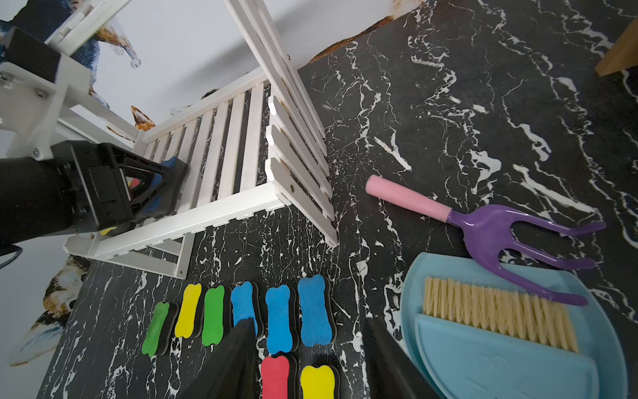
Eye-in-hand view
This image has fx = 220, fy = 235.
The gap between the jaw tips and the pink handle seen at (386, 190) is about 22.3 centimetres.
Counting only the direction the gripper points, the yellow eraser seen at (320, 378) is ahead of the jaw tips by 7.4 centimetres.
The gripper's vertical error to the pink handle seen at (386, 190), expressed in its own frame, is 2.7 centimetres down.
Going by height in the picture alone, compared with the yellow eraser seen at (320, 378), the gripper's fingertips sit higher.
